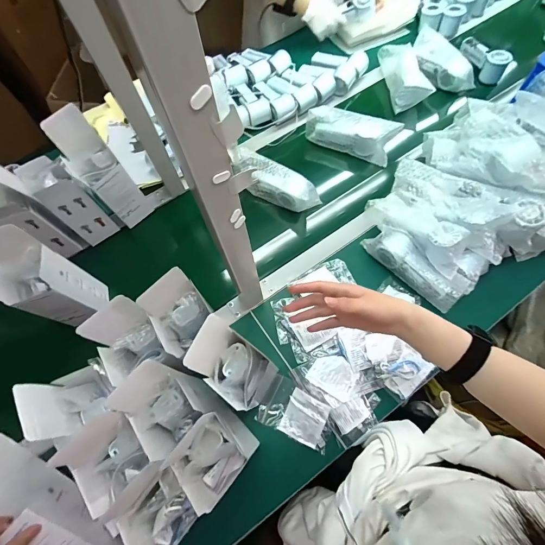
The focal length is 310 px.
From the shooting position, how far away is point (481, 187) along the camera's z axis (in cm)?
58.5

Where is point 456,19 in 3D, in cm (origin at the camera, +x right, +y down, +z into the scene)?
(52.8, -72.7, 88.3)

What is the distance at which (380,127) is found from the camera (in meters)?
0.716

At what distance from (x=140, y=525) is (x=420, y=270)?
0.564 m

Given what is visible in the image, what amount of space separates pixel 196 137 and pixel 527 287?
0.821 m

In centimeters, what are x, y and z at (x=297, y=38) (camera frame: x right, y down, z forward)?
(7.4, -68.7, 90.2)

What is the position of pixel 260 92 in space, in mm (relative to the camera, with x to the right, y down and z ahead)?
(-32, -490, 835)

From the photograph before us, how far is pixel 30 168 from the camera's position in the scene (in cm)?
55.1

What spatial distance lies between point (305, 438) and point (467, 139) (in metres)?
0.684

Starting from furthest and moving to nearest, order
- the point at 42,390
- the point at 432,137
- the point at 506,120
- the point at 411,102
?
the point at 411,102 → the point at 432,137 → the point at 506,120 → the point at 42,390

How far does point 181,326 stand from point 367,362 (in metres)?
0.337

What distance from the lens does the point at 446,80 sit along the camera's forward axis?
0.826m

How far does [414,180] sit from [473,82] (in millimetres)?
421

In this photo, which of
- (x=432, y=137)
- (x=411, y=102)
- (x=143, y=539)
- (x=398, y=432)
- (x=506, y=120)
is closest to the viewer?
(x=143, y=539)

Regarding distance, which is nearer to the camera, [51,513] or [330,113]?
[51,513]

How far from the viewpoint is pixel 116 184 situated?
0.606m

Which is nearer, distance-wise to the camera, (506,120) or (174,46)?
(174,46)

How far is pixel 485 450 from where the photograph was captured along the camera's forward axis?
407 millimetres

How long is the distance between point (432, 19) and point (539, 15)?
1.073 feet

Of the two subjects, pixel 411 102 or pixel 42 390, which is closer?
pixel 42 390

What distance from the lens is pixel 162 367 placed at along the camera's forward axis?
1.264ft

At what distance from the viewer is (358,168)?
2.722ft

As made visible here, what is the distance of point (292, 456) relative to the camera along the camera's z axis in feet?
1.735
